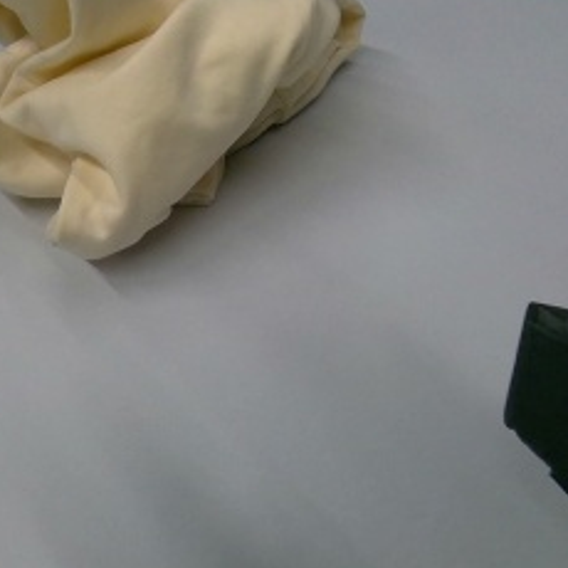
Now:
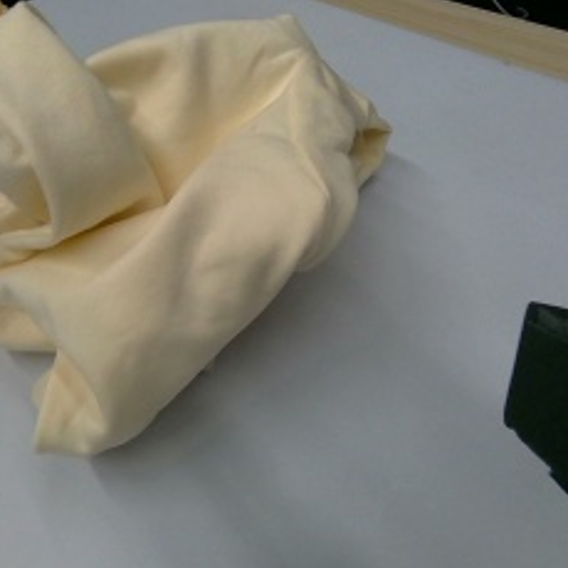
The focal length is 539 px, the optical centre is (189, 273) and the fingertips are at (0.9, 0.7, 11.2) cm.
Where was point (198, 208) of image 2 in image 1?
[200, 15]
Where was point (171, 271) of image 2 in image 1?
[179, 64]
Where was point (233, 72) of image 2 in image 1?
out of view
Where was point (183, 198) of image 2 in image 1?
[185, 8]
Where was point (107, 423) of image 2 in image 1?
[125, 205]
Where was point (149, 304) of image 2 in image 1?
[160, 91]
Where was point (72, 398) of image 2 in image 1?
[90, 194]
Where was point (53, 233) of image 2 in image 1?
[72, 41]
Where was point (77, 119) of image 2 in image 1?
out of view
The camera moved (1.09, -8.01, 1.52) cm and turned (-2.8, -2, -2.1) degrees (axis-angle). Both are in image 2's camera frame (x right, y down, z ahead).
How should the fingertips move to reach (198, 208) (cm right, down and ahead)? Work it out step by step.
In image 1: (200, 15)
Lens distortion: small
Without the rotation = (200, 15) rotated by (2.8, 2, 2.1) degrees = (230, -18)
Parallax in y = -18 - 208 = -226 px
Pixels from centre = -18 - 273 = -291 px
Depth = (focal length * move down - pixels from centre * move ahead) / parallax = (539 * (-8.01) - (-291) * 1.52) / (-226) = (-4317.39 - (-442.32)) / (-226) = -3875.07 / (-226) = 17.1 cm
Right of the camera = (x - centre x) * depth / focal length = (198 - 189) * 17.1 / 539 = 0.3 cm
Down from the camera = (y - centre y) * depth / focal length = (208 - 273) * 17.1 / 539 = -2.1 cm
Offset = (right, down, depth) - fingertips = (0.3, -2.1, 17.1) - (0.9, 0.7, 11.2) = (-0.6, -2.8, 5.9) cm
Between the fingers? no
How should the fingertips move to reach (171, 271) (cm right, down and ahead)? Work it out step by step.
In image 1: (179, 64)
Lens distortion: small
Without the rotation = (179, 64) rotated by (2.8, 2, 2.1) degrees = (206, 33)
Parallax in y = 33 - 271 = -238 px
Pixels from centre = 33 - 273 = -240 px
Depth = (focal length * move down - pixels from centre * move ahead) / parallax = (539 * (-8.01) - (-240) * 1.52) / (-238) = (-4317.39 - (-364.8)) / (-238) = -3952.59 / (-238) = 16.6 cm
Right of the camera = (x - centre x) * depth / focal length = (171 - 189) * 16.6 / 539 = -0.6 cm
Down from the camera = (y - centre y) * depth / focal length = (271 - 273) * 16.6 / 539 = -0.1 cm
Offset = (right, down, depth) - fingertips = (-0.6, -0.1, 16.6) - (0.9, 0.7, 11.2) = (-1.5, -0.8, 5.4) cm
Between the fingers? no
